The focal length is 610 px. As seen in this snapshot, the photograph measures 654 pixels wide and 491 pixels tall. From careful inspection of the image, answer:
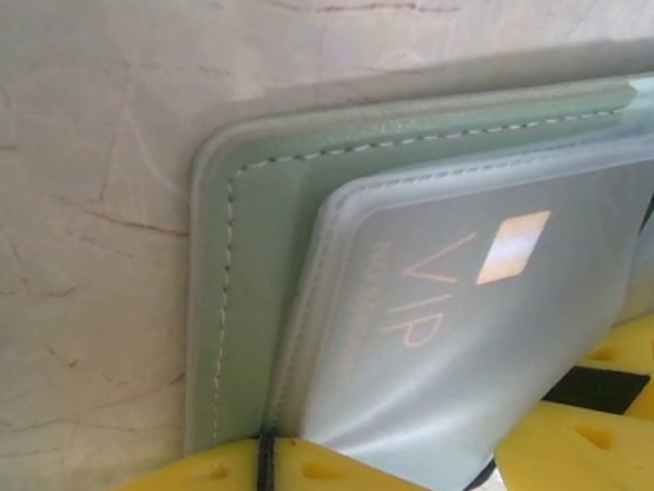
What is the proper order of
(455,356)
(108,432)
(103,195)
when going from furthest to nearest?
(455,356), (108,432), (103,195)

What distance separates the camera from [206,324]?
0.230 ft

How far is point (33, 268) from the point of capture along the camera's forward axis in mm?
54

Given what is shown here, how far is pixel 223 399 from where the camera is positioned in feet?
0.26

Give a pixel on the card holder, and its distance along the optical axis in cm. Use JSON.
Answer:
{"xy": [240, 301], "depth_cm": 7.0}

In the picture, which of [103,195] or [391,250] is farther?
[391,250]

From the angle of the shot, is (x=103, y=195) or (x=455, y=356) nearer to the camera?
(x=103, y=195)

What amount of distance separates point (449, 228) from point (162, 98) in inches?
1.61

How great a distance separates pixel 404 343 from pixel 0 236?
0.06 m

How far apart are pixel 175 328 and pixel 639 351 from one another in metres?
0.09

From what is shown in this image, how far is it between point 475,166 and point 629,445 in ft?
0.19

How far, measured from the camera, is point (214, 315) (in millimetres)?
70

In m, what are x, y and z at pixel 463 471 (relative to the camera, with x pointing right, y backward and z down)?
(0.025, -0.119, 0.043)

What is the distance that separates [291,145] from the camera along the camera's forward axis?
0.06 m

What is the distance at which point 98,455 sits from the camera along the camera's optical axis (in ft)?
0.25

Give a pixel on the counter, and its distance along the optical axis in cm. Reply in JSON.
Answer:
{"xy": [5, 97], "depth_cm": 4.3}

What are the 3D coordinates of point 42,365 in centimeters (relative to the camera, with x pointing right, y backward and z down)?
(-3.0, -6.2, 1.3)

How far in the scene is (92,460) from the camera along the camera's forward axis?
0.249 ft

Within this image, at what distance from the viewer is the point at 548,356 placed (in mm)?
109
